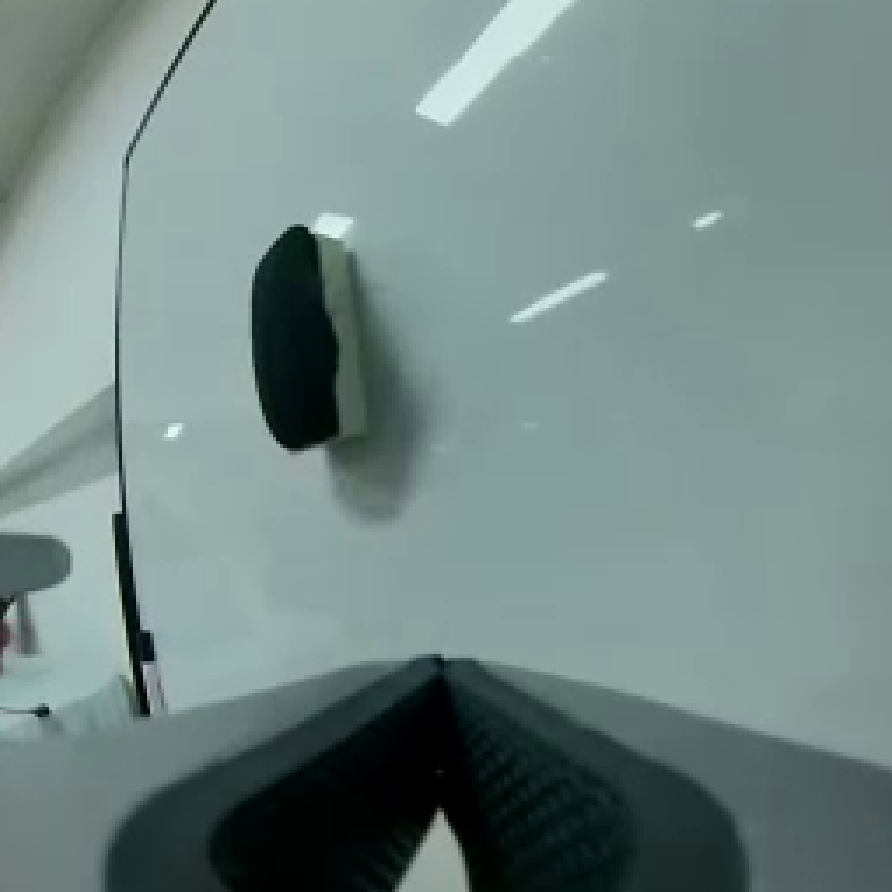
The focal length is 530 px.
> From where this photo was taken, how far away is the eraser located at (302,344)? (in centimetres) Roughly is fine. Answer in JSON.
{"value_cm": 25}
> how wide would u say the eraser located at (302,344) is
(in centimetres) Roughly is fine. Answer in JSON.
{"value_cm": 5}
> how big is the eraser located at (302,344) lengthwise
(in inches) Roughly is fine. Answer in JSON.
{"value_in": 4}
